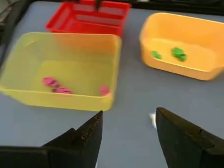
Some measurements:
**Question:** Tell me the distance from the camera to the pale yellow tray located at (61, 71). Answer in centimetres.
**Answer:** 33.1 cm

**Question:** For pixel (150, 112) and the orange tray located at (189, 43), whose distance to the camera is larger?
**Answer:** The orange tray located at (189, 43)

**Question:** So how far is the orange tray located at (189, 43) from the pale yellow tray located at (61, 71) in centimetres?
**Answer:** 27.2 cm

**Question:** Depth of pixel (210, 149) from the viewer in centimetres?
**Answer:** 5.7 cm

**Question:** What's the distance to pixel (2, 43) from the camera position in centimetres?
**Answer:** 38.8 cm

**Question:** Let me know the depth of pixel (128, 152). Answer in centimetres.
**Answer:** 24.0 cm

